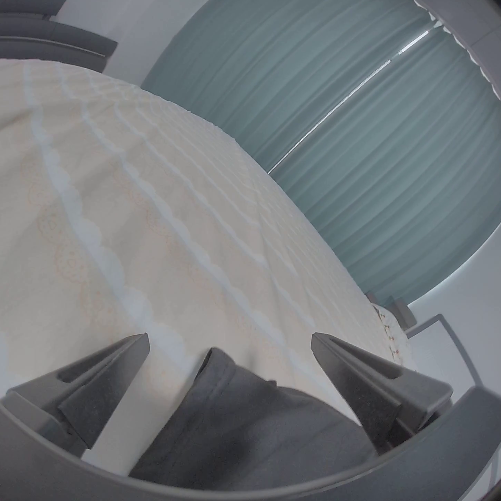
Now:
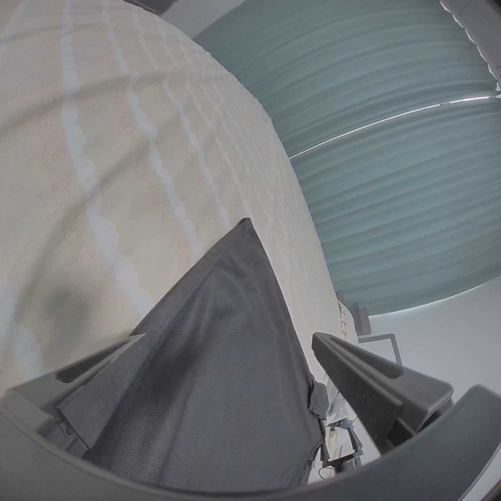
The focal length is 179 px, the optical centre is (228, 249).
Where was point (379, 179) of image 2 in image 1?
[368, 159]
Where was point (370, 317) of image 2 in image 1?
[409, 306]
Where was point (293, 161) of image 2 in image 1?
[275, 171]
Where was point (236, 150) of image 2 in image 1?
[172, 173]
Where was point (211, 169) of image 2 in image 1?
[94, 221]
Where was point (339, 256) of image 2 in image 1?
[356, 255]
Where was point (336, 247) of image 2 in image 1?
[350, 246]
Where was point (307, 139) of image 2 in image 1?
[280, 146]
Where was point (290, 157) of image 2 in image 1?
[271, 168]
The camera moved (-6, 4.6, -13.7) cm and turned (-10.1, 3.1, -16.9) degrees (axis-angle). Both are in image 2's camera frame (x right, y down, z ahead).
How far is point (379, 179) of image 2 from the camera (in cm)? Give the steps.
In image 1: (368, 159)
Lens distortion: too large to triangulate
Depth by eye ≈ 106.1 cm
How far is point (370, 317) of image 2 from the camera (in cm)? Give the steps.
In image 1: (409, 306)
Lens distortion: too large to triangulate
Depth by eye ≈ 143.7 cm
